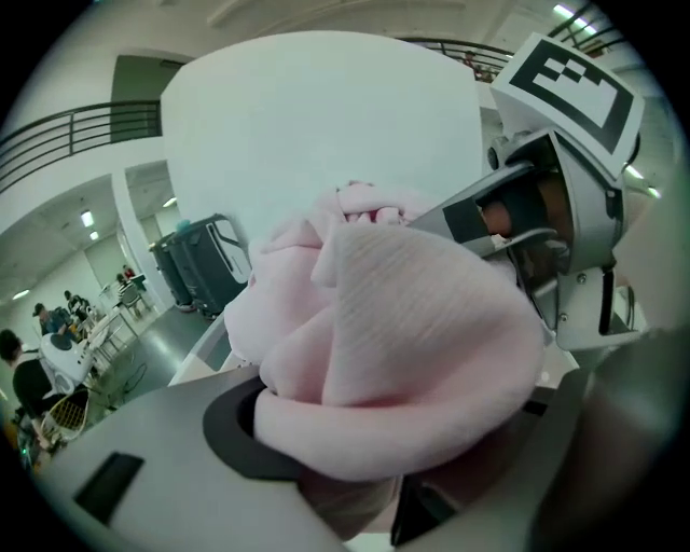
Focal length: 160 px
Where along the depth axis is point [370, 146], counting from the camera? A rough figure will do. Spell it out. One hundred seven centimetres
Where along the depth axis is point [206, 278], counting from the camera? A rough figure will do. Spell it out. One hundred forty centimetres
Where along the depth axis is point [250, 214], counting from the camera? A rough figure will do. Spell it out. One hundred seventy centimetres
Where along the depth axis is point [293, 142], counting from the camera? A rough figure will do. Spell it out. One hundred eighteen centimetres
Where along the depth axis is point [366, 146], counting from the camera? A rough figure will do. Spell it out. One hundred eight centimetres
Where along the depth axis is point [232, 194], counting from the camera? A rough figure will do. Spell it out. One hundred sixty-two centimetres
Can you tell how far point [226, 283] is from the camera? A rough figure will do. Spell it out. One hundred sixty-two centimetres
